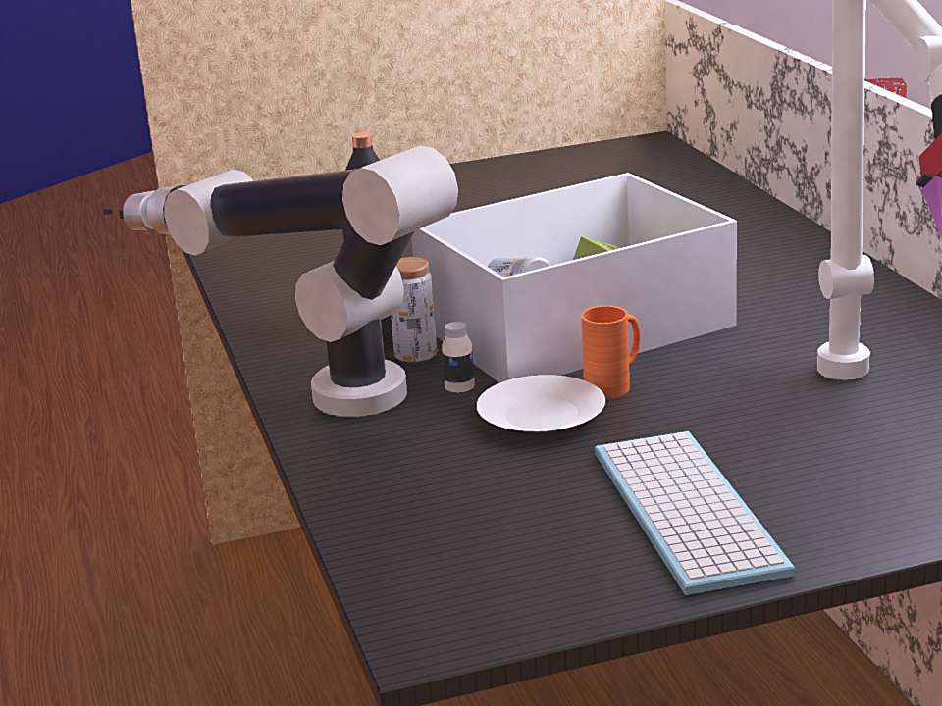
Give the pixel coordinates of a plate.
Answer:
(541,403)

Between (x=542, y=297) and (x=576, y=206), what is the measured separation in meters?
0.38

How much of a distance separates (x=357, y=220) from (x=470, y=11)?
1.25 meters

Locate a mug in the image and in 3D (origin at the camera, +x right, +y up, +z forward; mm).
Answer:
(608,348), at (192, 6, 2225)

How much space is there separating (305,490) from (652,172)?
137.4 cm

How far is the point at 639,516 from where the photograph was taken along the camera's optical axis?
1.93 metres

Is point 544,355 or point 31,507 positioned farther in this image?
point 31,507

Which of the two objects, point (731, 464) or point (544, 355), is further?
point (544, 355)

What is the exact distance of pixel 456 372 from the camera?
7.520 ft

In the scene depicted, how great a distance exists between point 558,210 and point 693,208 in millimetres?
232

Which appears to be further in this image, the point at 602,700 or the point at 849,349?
the point at 602,700

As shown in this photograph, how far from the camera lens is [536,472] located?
207.0 cm

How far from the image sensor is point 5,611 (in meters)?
3.30

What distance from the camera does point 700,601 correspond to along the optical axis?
5.807 feet

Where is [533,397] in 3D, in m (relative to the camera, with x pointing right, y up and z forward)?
(0.088, -0.063, 2.263)

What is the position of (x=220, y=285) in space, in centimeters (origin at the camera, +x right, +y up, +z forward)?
(-43.3, 11.6, 276.1)

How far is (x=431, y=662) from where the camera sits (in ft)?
5.57

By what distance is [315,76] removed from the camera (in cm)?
317.4

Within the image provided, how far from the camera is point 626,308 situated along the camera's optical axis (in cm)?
235.3
